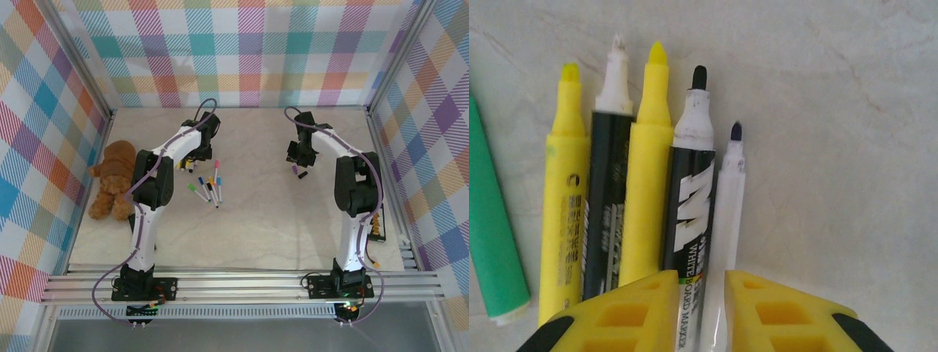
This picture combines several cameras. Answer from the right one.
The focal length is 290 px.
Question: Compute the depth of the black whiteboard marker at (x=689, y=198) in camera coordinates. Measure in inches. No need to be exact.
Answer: 4 inches

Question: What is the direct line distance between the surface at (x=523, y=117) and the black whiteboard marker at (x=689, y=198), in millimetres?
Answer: 83 millimetres

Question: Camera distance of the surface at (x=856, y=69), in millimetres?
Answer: 87 millimetres

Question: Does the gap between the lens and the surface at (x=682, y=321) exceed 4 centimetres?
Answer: Yes

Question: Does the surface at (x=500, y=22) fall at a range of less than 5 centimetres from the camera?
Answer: No

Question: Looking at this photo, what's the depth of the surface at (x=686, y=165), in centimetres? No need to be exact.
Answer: 9 centimetres

